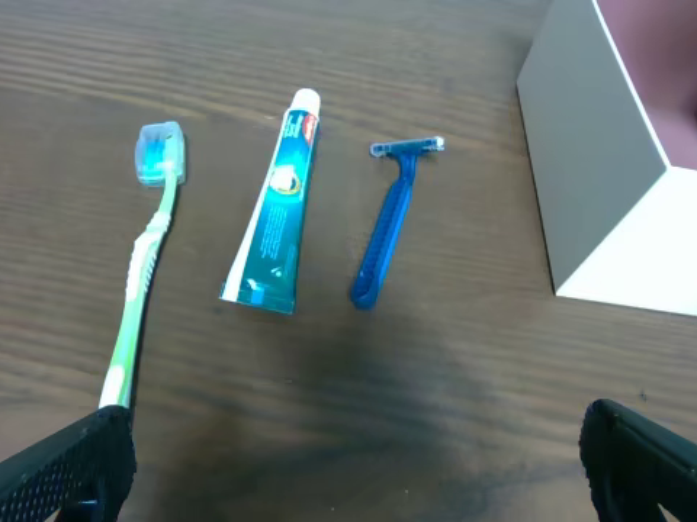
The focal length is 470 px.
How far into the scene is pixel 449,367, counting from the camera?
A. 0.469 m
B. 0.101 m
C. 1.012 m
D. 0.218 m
D
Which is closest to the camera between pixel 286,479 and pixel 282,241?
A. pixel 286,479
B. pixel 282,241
A
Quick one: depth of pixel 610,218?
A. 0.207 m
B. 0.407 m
A
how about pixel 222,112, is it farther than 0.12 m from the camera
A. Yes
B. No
A
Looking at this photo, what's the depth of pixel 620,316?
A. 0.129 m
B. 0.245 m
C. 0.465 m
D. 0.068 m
B
